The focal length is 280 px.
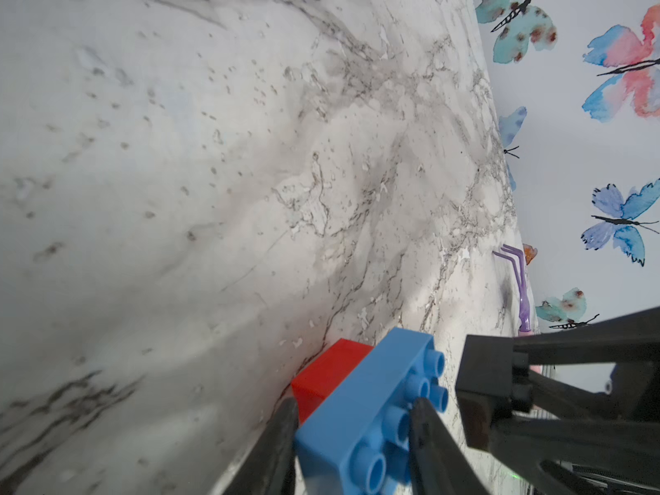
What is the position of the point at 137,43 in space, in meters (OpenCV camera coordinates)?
(-0.058, -0.058, 0.089)

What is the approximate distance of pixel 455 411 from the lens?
0.212 metres

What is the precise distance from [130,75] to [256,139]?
0.134ft

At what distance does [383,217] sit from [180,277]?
0.390 feet

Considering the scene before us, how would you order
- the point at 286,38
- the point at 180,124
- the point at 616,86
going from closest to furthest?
the point at 180,124, the point at 286,38, the point at 616,86

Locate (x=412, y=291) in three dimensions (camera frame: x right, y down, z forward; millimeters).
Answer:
(57, 29, 187)

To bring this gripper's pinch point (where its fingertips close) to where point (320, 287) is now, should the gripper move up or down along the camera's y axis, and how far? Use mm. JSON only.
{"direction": "up", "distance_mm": 35}

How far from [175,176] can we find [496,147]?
470 mm

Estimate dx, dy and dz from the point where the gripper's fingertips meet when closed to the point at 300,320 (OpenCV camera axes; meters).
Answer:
(-0.019, -0.023, 0.025)

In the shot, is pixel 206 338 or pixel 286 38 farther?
pixel 286 38

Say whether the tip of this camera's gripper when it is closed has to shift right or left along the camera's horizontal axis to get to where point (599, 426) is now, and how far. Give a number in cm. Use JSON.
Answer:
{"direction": "right", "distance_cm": 8.2}

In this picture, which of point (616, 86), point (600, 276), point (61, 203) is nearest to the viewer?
point (61, 203)

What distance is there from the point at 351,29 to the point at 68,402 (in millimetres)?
203

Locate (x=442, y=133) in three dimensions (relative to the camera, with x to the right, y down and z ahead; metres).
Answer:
(0.108, -0.101, 0.258)

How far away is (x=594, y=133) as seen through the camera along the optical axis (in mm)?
444

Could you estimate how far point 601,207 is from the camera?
0.467 metres

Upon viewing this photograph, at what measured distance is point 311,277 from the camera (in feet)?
0.414

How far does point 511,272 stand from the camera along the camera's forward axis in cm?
39.7

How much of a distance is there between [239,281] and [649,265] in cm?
69.1

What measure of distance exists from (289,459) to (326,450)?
0.48 inches

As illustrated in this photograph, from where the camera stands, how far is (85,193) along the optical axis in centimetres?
7.7

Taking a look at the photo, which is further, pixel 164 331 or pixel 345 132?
pixel 345 132

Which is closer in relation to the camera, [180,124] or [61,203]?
[61,203]

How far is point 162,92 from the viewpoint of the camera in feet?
0.304

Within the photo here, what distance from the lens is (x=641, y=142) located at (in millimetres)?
413

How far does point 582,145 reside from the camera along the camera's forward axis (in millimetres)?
459

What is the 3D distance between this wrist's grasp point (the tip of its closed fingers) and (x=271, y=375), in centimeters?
3.2
